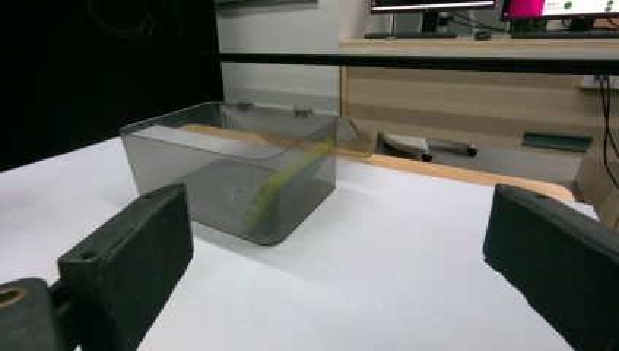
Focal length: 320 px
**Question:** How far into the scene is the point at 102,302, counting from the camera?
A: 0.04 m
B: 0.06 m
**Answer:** B: 0.06 m

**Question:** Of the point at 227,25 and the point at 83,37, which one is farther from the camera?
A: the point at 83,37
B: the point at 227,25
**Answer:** B: the point at 227,25

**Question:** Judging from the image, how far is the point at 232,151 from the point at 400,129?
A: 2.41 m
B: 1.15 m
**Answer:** B: 1.15 m

